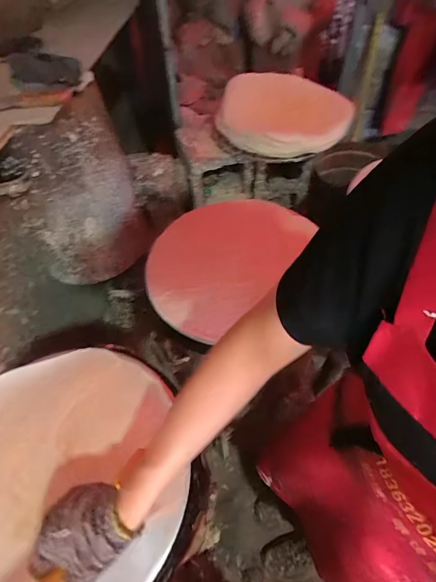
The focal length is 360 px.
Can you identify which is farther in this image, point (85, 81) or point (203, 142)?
point (203, 142)

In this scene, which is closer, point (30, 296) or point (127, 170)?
point (127, 170)

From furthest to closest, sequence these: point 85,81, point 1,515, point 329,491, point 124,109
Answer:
point 124,109, point 85,81, point 329,491, point 1,515

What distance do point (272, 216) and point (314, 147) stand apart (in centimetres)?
33.3

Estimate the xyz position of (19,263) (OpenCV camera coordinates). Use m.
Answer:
(-0.655, -0.089, 1.178)

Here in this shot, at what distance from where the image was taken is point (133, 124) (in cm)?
165.3

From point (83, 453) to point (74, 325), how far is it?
1.02 m

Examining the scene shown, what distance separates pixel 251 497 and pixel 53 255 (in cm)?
99.5

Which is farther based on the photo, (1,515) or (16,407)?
(16,407)

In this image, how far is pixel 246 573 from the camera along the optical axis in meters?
1.08

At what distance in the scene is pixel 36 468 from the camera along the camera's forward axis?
510 mm

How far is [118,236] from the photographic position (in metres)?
1.05

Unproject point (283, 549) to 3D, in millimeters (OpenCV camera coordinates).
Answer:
(198, 783, 1085)

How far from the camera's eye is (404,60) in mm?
1661

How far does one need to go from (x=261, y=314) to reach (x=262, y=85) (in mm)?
1048

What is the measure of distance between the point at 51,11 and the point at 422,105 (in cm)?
168.6

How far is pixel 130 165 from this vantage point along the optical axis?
1.07 m

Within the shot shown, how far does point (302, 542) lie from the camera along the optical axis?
108.9 centimetres

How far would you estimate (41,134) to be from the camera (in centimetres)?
74.2

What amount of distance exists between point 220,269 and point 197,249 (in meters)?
0.07

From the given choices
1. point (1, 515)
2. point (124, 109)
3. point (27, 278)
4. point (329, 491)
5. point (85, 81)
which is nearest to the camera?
point (1, 515)

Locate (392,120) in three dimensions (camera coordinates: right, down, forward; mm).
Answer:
(883, -865, 1817)

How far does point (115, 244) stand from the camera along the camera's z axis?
1.06m
